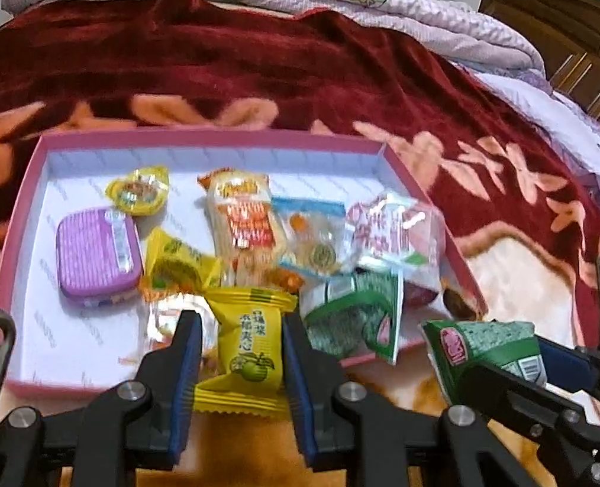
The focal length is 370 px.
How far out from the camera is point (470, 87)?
678 mm

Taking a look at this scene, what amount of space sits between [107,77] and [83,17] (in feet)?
1.272

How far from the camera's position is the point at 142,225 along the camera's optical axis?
212 mm

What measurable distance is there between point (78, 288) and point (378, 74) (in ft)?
1.849

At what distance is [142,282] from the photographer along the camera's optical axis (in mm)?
173

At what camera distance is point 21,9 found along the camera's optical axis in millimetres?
620

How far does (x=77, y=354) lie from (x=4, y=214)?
0.395 feet

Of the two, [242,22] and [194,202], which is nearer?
[194,202]

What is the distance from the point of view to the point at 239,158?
0.881ft

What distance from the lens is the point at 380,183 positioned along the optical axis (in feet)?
1.040

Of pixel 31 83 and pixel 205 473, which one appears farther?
pixel 31 83

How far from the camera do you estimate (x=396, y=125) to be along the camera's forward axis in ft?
1.419

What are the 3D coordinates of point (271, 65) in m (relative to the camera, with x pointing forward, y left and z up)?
(0.477, 0.033, 0.256)

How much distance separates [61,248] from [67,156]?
0.281ft

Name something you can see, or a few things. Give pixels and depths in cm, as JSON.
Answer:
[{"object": "pink tray", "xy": [27, 203], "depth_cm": 17.0}, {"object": "purple tin", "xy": [97, 255], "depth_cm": 17.0}, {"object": "yellow snack packet", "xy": [249, 350], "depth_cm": 10.5}]

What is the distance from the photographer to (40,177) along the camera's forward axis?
0.632 feet

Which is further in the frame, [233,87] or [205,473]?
[233,87]

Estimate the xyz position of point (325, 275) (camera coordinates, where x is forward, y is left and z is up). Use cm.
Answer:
(20.2, -1.5, -1.8)
